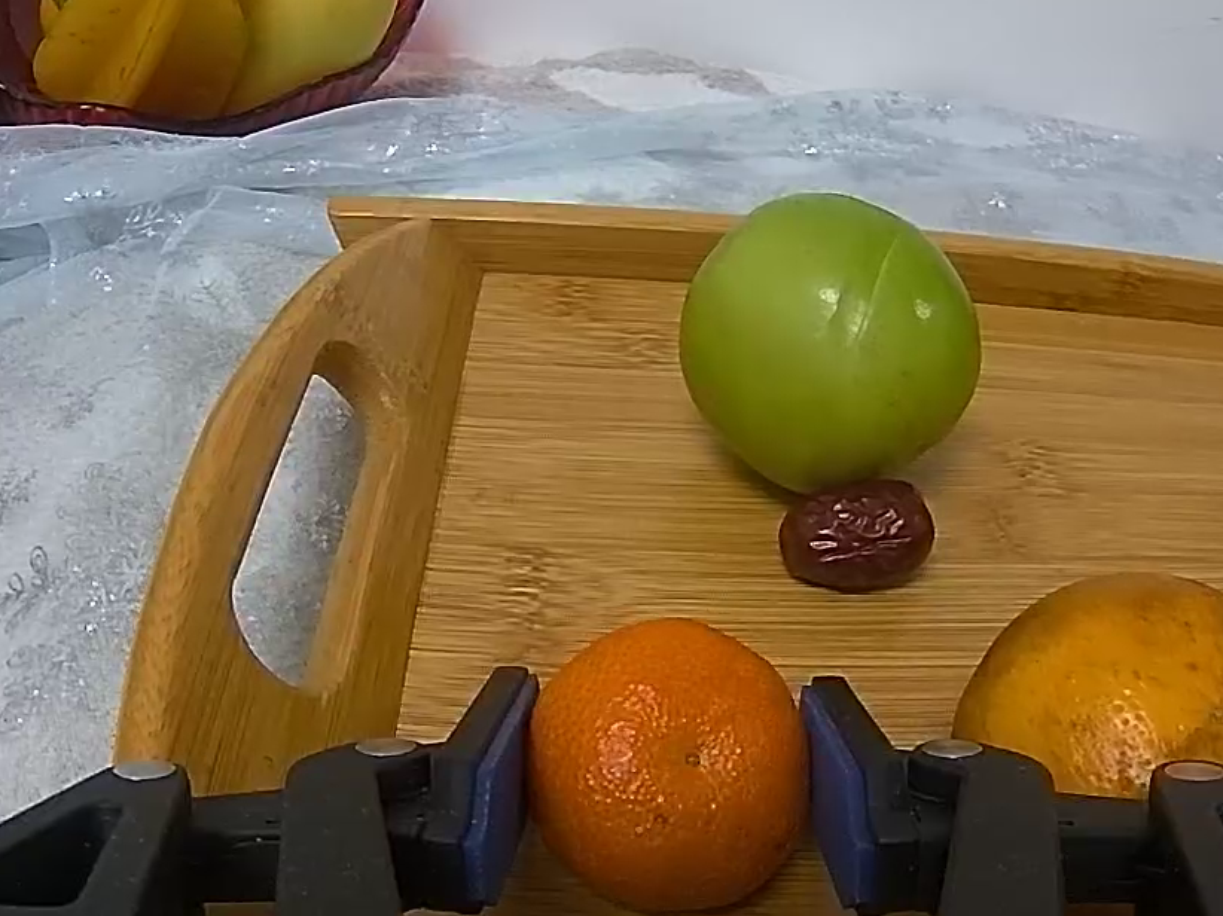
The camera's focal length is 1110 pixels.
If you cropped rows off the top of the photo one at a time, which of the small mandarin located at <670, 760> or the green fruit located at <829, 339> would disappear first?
The green fruit.
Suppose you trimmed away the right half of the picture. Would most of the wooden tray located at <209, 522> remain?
Yes.
